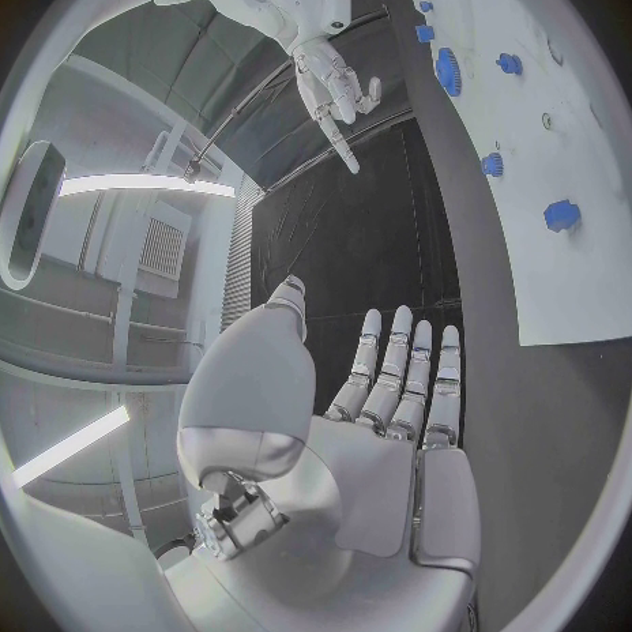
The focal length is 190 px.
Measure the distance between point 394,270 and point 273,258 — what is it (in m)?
0.843

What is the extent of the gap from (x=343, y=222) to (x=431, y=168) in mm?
472

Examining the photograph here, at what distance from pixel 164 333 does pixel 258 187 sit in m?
1.821

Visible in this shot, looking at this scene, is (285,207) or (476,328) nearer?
(476,328)

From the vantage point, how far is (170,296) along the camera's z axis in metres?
1.902

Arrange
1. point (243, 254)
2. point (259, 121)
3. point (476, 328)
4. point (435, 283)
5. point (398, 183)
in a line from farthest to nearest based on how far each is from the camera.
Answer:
point (243, 254)
point (259, 121)
point (398, 183)
point (435, 283)
point (476, 328)

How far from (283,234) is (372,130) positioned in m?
0.806

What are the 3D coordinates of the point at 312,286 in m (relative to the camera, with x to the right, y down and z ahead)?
(-0.020, -0.130, 1.014)

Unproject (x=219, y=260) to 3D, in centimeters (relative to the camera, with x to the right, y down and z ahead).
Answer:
(-107.4, -49.3, 187.5)

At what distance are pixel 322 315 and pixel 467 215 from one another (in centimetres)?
75.9

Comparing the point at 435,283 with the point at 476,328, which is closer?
the point at 476,328

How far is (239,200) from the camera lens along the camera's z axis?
174.4cm

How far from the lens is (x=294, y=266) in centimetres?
111.1

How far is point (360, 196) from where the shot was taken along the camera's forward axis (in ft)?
2.755

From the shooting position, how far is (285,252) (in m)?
1.177

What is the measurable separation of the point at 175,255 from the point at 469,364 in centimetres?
266.9

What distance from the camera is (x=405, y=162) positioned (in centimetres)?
68.5

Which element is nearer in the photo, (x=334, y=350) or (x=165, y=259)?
(x=334, y=350)

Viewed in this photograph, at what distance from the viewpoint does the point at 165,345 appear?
1.899 metres

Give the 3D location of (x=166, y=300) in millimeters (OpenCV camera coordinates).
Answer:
(-1884, -154, 1897)

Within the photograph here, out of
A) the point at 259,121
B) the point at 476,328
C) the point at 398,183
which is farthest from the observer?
the point at 259,121

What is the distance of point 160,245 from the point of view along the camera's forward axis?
1.686 m

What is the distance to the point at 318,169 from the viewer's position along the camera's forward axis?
1.035m
